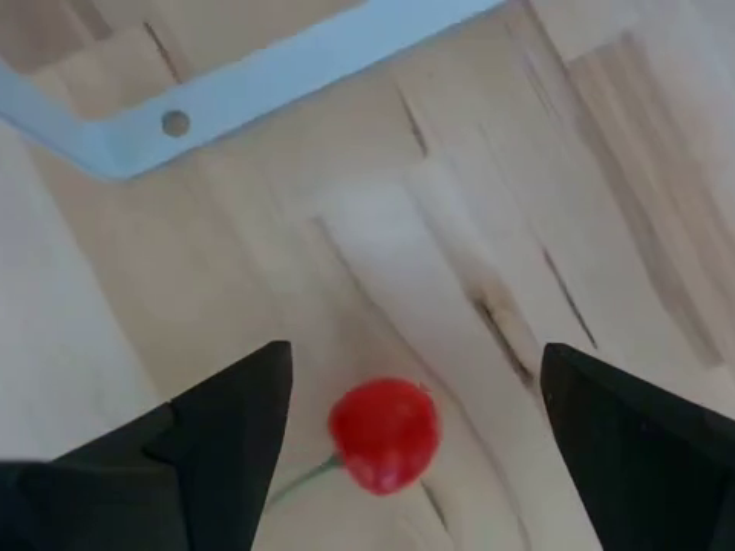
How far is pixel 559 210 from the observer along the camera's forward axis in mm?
132

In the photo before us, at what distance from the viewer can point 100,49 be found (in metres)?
0.122

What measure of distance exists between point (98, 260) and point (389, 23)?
0.310 feet

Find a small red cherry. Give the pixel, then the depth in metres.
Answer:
[383, 433], 0.111 metres

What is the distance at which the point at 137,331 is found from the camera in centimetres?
11.9

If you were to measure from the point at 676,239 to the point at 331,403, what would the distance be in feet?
0.339

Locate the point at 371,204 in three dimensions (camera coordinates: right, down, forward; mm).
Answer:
(1, -18, 127)

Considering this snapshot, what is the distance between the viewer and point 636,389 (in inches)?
3.15

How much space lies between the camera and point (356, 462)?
112 mm

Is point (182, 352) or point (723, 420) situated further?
point (182, 352)

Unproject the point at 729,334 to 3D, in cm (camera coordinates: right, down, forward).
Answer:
(10.0, 1.6, 13.4)

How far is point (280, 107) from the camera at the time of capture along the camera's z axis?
4.96 inches

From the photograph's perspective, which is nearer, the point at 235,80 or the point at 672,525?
the point at 672,525

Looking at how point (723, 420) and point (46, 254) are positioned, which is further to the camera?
point (46, 254)

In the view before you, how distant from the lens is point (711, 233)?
136 millimetres

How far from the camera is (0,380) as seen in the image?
11.5 cm

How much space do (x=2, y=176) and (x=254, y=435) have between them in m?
0.092

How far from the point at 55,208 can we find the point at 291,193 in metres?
0.056
